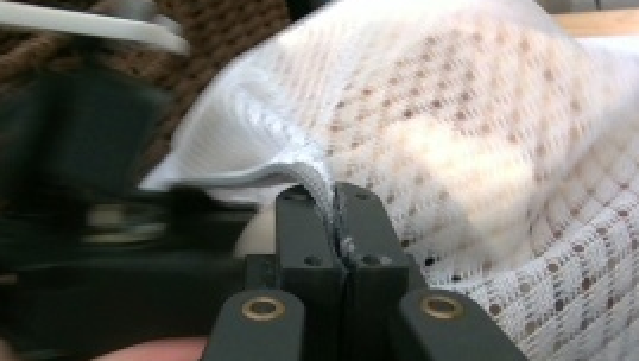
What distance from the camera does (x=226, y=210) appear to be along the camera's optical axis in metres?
0.149

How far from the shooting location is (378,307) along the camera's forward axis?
3.14 inches

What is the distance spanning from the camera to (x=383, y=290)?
7.9 cm

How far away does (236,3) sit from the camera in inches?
16.30

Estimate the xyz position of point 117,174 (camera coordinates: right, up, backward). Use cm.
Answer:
(-4.8, 0.1, -12.1)

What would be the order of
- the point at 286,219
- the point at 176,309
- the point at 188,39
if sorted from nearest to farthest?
1. the point at 286,219
2. the point at 176,309
3. the point at 188,39

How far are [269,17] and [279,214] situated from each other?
0.385 m

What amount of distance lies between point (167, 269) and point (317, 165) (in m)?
0.042

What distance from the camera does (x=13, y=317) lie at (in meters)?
0.113

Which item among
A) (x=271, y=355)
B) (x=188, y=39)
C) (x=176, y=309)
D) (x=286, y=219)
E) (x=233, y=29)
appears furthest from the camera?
(x=233, y=29)

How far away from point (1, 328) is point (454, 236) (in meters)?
0.112

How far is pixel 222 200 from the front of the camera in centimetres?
15.2

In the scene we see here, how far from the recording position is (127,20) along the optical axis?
111 millimetres

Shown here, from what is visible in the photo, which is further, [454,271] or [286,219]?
[454,271]

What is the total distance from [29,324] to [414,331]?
0.088 m

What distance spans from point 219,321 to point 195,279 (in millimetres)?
53

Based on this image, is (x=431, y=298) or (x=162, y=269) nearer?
(x=431, y=298)

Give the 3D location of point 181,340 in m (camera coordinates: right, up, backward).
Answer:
(-0.032, -0.038, -0.117)

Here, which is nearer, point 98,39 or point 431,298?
point 431,298

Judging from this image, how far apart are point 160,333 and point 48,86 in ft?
0.208

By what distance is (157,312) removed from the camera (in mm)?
116

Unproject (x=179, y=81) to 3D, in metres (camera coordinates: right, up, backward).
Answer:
(-0.101, 0.071, -0.372)

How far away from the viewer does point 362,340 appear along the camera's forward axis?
8.0 centimetres
